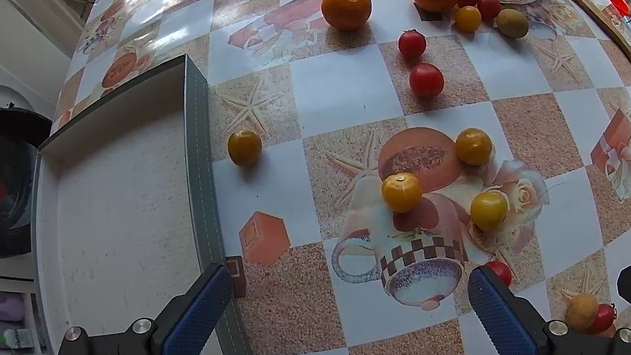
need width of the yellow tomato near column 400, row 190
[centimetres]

2.1 cm

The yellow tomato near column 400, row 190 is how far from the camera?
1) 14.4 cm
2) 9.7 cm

1) 14.4 cm

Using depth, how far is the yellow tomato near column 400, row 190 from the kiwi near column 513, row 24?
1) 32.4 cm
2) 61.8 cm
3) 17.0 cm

3) 17.0 cm

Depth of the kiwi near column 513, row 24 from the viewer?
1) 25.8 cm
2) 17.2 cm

2) 17.2 cm

